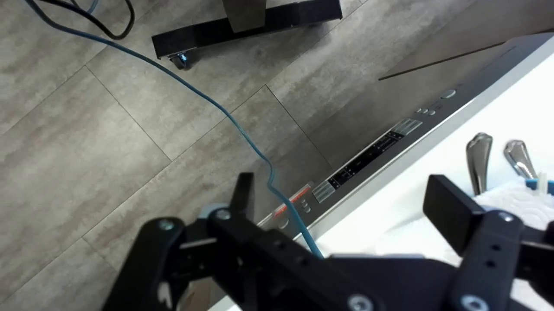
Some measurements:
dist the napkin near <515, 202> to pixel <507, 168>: 93 mm.
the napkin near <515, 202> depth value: 295 mm.
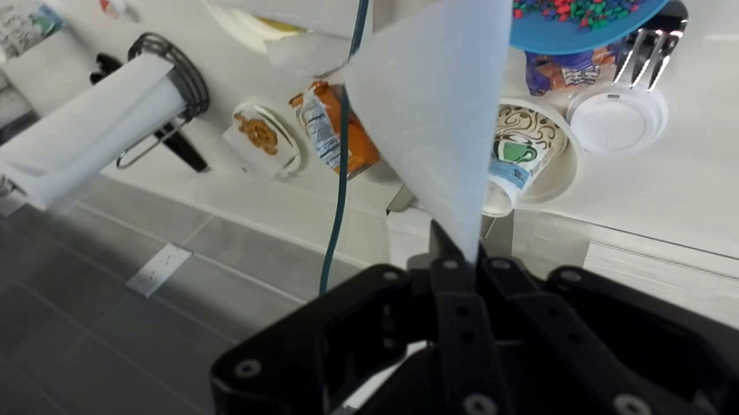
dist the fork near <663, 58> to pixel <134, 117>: 720 mm.
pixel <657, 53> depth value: 371 mm.
